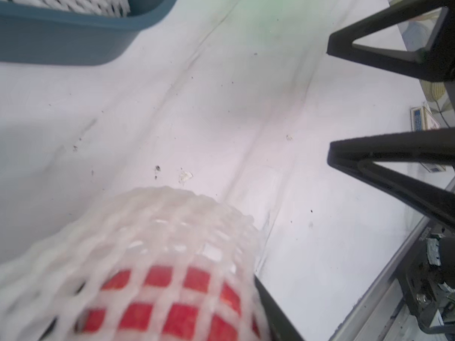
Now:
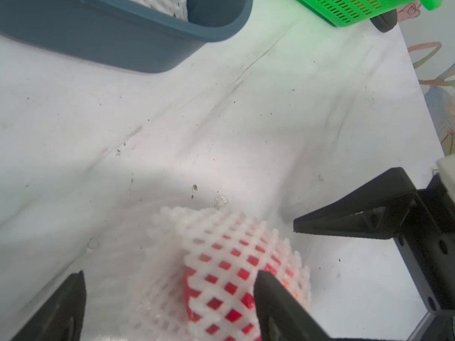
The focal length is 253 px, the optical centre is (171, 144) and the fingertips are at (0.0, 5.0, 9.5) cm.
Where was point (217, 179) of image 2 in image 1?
[181, 156]
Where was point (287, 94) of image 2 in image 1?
[248, 59]
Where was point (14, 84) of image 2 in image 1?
out of view
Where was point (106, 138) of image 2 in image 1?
[60, 137]
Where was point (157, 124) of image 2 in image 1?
[112, 114]
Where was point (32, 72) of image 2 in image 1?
out of view
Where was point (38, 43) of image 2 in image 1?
out of view
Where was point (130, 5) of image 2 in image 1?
[41, 12]
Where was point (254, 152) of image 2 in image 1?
[217, 123]
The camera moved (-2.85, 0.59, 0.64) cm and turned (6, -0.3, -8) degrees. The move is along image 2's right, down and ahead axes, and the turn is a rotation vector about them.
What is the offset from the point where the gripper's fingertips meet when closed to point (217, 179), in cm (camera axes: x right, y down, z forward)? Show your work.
In image 1: (181, 156)
Lens distortion: small
Without the rotation = (181, 156) rotated by (-6, 0.3, 8) degrees = (179, 184)
Parallax in x = 179 − 217 = -38 px
Pixels from centre = 179 − 171 = 8 px
Depth = (focal length × move right − pixels from centre × move ahead) ÷ parallax = (253 × (-2.85) − 8 × 0.64) ÷ (-38) = (-721.05 − 5.12) ÷ (-38) = -726.17 ÷ (-38) = 19.1 cm
Right of the camera = (x − centre x) × depth ÷ focal length = (217 − 171) × 19.1 ÷ 253 = 3.5 cm
Down from the camera = (y − centre y) × depth ÷ focal length = (179 − 144) × 19.1 ÷ 253 = 2.6 cm
Offset = (right, down, depth) − fingertips = (3.5, 2.6, 19.1) − (0.0, 5.0, 9.5) = (3.5, -2.4, 9.6) cm
Between the fingers? no
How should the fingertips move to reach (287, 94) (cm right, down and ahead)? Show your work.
In image 1: (248, 59)
Lens distortion: small
Without the rotation = (248, 59) rotated by (-6, 0.3, 8) degrees = (256, 99)
Parallax in x = 256 − 287 = -31 px
Pixels from centre = 256 − 171 = 85 px
Depth = (focal length × move right − pixels from centre × move ahead) ÷ parallax = (253 × (-2.85) − 85 × 0.64) ÷ (-31) = (-721.05 − 54.4) ÷ (-31) = -775.45 ÷ (-31) = 25.0 cm
Right of the camera ≈ 11.5 cm
Down from the camera ≈ -4.6 cm
Offset = (right, down, depth) − fingertips = (11.5, -4.6, 25.0) − (0.0, 5.0, 9.5) = (11.5, -9.6, 15.5) cm
Between the fingers? no
